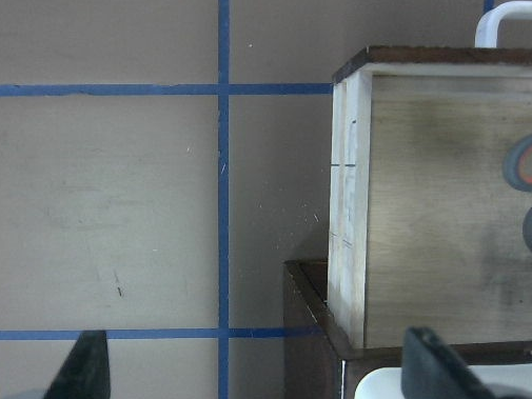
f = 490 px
1. how much distance between gripper fingers and the scissors
In centimeters, please. Reply in plain English.
Around 27 centimetres to the scissors.
